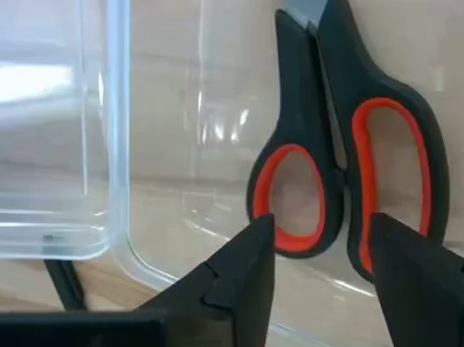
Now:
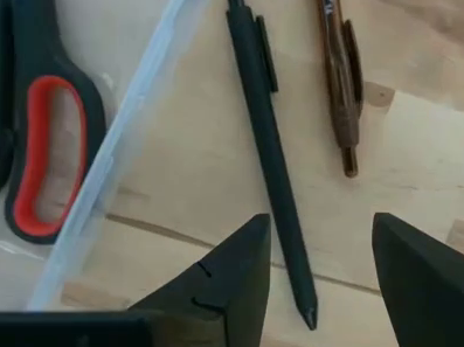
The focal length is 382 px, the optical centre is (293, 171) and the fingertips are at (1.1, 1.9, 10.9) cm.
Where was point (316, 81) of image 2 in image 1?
out of view
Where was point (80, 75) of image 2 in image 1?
[402, 87]
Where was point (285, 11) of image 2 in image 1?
out of view
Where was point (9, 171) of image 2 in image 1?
[343, 212]
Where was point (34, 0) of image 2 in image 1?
[334, 20]
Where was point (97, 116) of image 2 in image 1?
[433, 130]
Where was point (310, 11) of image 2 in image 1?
out of view
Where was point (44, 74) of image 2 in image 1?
[366, 99]
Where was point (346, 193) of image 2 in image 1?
out of view
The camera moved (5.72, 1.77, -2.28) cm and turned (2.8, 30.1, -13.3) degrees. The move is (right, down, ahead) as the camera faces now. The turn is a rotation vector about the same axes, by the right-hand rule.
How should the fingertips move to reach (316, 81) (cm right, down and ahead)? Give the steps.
Match in image 1: out of view, so can't triangulate
Depth by eye ≈ 15.8 cm
Right of the camera = (x - centre x) * depth / focal length = (316 - 293) * 15.8 / 382 = 1.0 cm
Down from the camera = (y - centre y) * depth / focal length = (81 - 171) * 15.8 / 382 = -3.7 cm
Offset = (right, down, depth) - fingertips = (1.0, -3.7, 15.8) - (1.1, 1.9, 10.9) = (-0.1, -5.6, 4.9) cm
Between the fingers? no
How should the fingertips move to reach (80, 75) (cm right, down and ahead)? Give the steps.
Match in image 1: (402, 87)
Lens distortion: small
Without the rotation = (402, 87) rotated by (-2.8, -30.1, 13.3) degrees = (212, 111)
Parallax in x = 212 - 80 = 132 px
Pixels from centre = 212 - 293 = -81 px
Depth = (focal length * move right - pixels from centre * move ahead) / parallax = (382 * 5.72 - (-81) * (-2.28)) / 132 = (2185.04 - 184.68) / 132 = 2000.36 / 132 = 15.2 cm
Right of the camera = (x - centre x) * depth / focal length = (80 - 293) * 15.2 / 382 = -8.5 cm
Down from the camera = (y - centre y) * depth / focal length = (75 - 171) * 15.2 / 382 = -3.8 cm
Offset = (right, down, depth) - fingertips = (-8.5, -3.8, 15.2) - (1.1, 1.9, 10.9) = (-9.6, -5.7, 4.3) cm
Between the fingers? no
